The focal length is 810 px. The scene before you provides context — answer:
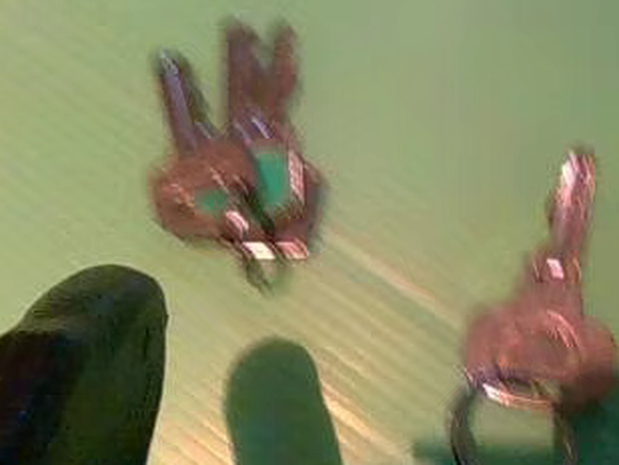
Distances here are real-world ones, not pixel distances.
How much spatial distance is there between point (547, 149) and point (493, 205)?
0.016 meters

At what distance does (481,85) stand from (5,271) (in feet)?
0.310

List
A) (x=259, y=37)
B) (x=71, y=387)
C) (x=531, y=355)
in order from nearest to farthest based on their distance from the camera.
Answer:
1. (x=71, y=387)
2. (x=531, y=355)
3. (x=259, y=37)

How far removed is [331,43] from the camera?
0.163 meters

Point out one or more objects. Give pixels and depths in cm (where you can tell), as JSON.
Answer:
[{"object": "round wire ring", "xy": [513, 447]}, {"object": "green tag", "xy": [271, 179], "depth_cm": 14.8}]

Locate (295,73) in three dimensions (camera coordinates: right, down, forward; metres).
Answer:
(-0.003, -0.031, 0.161)

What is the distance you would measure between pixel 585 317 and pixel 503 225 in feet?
0.070

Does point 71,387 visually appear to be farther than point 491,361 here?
No

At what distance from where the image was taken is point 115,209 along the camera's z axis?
15.2 centimetres

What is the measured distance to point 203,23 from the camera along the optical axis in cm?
17.0

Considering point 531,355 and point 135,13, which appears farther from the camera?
point 135,13

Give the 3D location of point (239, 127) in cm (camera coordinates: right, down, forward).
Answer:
(-1.3, -2.0, 15.4)

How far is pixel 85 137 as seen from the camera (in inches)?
6.31

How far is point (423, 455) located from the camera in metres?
0.125

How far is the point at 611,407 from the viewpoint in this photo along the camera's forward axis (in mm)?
123

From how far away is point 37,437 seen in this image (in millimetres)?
67

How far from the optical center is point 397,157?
0.491 feet

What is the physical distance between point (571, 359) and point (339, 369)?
37 millimetres
